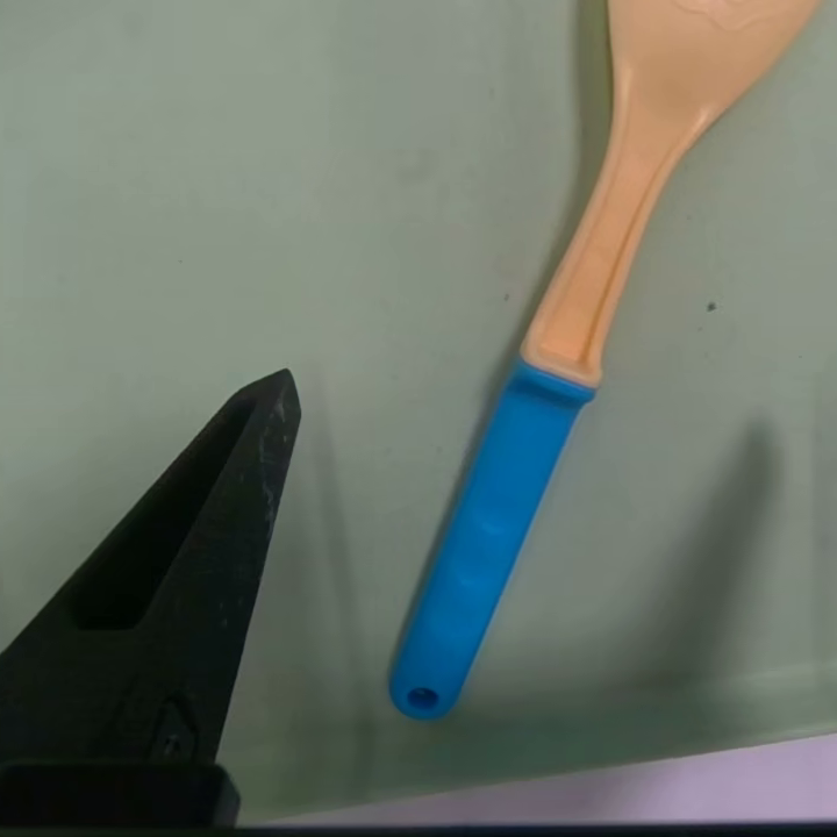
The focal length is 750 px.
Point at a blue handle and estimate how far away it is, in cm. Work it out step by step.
Pixel: (542, 399)
Endpoints: (448, 529), (515, 559)
Size in pixels = sqrt((515 - 448)**2 + (559 - 529)**2) = 73 px
Actual size ~ 1.4 cm
Distance from the camera = focal length * actual size / size in pixels = 750 * 1.4 / 73 = 14.4 cm
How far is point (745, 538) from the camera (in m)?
0.157
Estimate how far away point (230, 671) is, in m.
0.092
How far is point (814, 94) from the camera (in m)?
0.138
